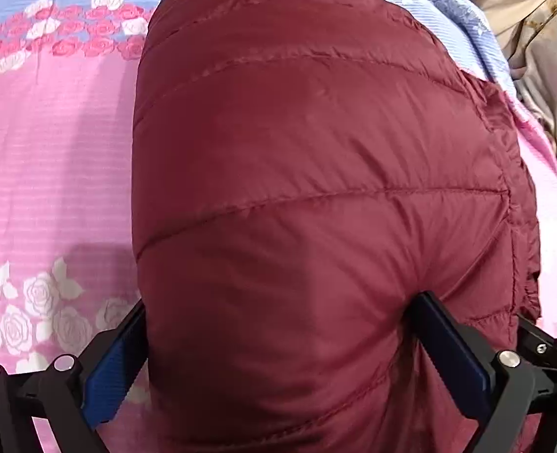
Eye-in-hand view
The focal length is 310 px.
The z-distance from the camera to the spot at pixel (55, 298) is 11 centimeters.
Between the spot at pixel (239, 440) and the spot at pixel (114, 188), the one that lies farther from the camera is the spot at pixel (114, 188).
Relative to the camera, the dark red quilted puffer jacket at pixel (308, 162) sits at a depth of 9 centimeters.
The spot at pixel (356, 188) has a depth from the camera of 9 centimeters.
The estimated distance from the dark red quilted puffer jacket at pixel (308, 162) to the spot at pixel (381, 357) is 7 centimeters.
